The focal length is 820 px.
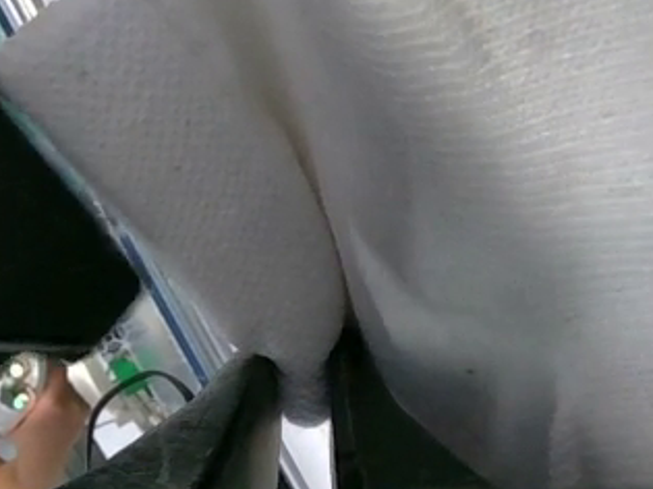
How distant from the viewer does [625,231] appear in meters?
0.070

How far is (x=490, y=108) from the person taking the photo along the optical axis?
0.077 meters

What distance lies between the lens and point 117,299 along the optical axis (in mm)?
99

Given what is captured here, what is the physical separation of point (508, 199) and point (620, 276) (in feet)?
0.045

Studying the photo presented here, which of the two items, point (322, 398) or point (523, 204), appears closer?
point (523, 204)

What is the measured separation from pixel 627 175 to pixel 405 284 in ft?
0.164

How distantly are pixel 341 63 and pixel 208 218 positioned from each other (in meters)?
0.035

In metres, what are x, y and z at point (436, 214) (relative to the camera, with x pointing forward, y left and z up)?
(0.096, -0.013, 0.004)

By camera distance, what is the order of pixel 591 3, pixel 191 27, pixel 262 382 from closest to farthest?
pixel 591 3
pixel 191 27
pixel 262 382

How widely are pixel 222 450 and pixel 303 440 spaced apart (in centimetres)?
16.1

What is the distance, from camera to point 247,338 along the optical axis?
0.438 ft

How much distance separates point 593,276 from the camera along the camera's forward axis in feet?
0.252

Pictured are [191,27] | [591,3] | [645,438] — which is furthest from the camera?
[191,27]

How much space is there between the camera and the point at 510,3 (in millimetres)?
68

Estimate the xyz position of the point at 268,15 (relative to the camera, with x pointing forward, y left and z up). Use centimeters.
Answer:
(10.4, 0.7, 2.9)

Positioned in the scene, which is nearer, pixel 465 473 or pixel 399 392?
pixel 465 473

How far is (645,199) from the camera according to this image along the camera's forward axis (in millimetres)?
66

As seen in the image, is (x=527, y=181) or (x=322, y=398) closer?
(x=527, y=181)

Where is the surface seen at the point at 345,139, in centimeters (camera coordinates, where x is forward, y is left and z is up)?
(10.5, -0.2, 1.3)

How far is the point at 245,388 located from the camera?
0.118 m

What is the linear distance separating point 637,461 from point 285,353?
64 millimetres

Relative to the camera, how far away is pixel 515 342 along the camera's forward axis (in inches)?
3.75

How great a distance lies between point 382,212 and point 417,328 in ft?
0.060
